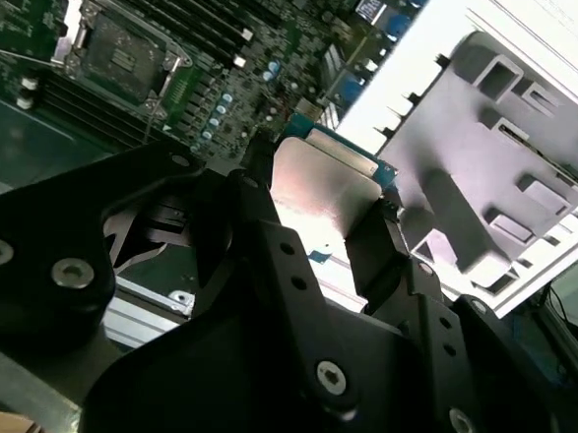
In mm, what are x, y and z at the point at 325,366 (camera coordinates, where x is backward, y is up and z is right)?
(-64, -25, 6)

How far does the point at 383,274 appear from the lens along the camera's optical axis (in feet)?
0.423

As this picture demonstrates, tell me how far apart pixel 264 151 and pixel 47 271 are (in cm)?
8.3

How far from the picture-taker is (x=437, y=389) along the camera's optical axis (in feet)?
0.233

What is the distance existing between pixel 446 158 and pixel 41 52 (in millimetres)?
386

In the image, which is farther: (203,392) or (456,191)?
(456,191)

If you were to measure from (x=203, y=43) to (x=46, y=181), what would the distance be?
0.283 meters

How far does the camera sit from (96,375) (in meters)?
0.061

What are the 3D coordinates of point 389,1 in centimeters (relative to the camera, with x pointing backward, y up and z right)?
(-21.7, 12.1, 5.6)

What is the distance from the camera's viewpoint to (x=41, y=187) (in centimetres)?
7.6

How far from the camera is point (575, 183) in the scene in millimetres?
375

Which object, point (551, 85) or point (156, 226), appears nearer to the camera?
point (156, 226)

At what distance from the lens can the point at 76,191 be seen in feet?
0.260

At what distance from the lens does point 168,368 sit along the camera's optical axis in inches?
2.37

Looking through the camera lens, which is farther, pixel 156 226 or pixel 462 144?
pixel 462 144

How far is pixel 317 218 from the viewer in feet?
0.493

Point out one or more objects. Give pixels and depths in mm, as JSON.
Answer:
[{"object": "cpu", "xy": [321, 182], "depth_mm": 142}]

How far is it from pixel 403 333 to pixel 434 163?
0.336 meters
